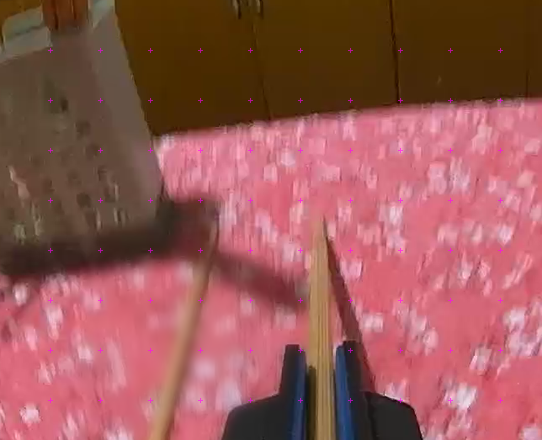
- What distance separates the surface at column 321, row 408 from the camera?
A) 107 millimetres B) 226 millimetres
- A
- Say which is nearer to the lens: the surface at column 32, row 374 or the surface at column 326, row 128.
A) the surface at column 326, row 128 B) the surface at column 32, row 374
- B
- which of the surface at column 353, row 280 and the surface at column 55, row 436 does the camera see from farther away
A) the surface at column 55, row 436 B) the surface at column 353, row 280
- B
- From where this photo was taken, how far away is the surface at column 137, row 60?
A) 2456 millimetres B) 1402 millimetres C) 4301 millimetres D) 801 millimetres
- B
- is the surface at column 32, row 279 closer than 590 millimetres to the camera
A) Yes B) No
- A
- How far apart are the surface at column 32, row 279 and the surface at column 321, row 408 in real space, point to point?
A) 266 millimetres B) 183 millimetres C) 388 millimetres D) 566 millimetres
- A
